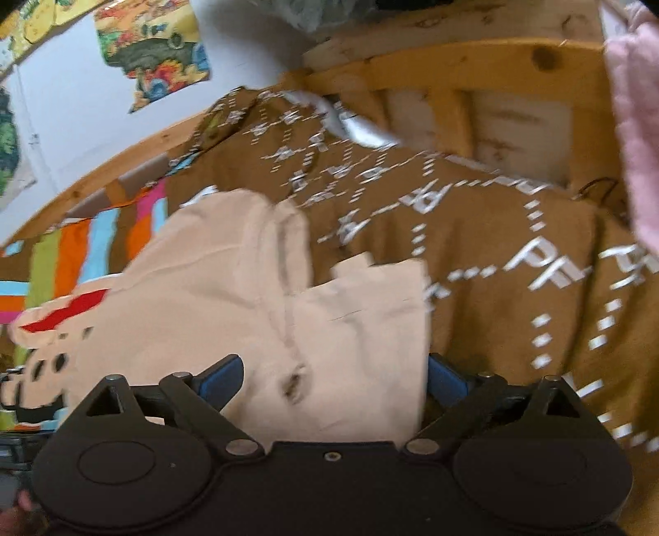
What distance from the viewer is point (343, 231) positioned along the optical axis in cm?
25.1

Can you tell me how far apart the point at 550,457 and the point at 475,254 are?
0.121 m

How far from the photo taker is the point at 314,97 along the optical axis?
0.548m

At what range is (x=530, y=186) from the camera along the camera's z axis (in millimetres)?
159

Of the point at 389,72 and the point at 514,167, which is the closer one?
the point at 514,167

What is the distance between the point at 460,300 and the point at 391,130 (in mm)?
420

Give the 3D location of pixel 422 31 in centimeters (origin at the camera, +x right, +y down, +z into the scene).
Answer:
(10.9, -31.1, 27.1)

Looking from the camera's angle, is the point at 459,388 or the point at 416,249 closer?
the point at 459,388

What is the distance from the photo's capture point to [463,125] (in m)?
0.303

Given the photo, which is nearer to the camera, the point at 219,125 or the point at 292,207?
the point at 292,207

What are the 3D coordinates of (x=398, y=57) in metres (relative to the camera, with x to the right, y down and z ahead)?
(0.086, -0.301, 0.321)

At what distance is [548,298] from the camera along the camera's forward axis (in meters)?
0.111

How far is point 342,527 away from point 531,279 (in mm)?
130

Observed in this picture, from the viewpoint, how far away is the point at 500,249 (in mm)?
141

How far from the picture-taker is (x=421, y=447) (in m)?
0.055

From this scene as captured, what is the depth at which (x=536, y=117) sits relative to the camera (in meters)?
0.215

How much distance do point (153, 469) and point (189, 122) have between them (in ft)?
2.528

